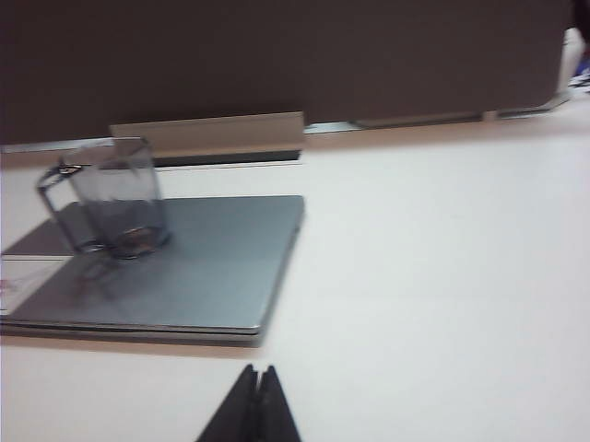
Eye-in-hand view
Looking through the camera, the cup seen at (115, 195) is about 15.3 inches away.
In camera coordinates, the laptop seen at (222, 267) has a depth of 15.3 inches.
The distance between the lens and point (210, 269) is 15.2 inches.
